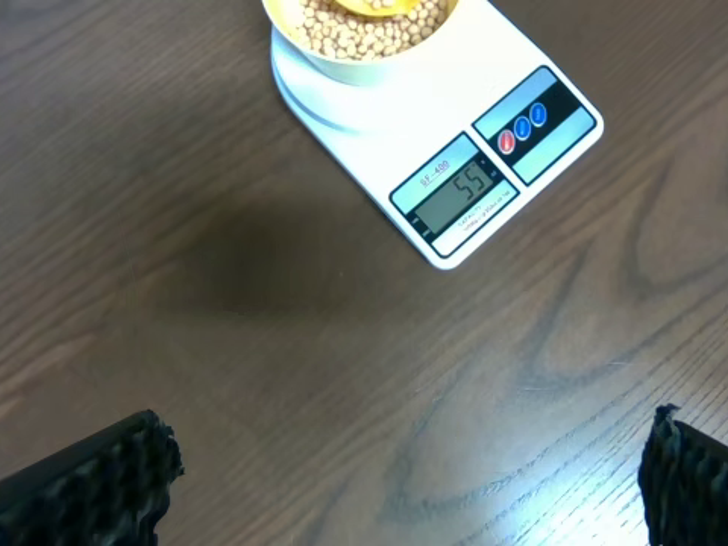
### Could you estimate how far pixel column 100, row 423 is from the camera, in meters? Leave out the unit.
0.330

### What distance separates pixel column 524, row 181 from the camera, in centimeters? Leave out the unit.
31.3

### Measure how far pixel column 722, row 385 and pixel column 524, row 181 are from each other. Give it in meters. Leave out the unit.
0.181

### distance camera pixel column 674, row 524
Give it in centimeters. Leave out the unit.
8.0

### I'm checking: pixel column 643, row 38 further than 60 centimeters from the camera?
no

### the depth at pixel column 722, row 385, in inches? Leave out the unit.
11.4

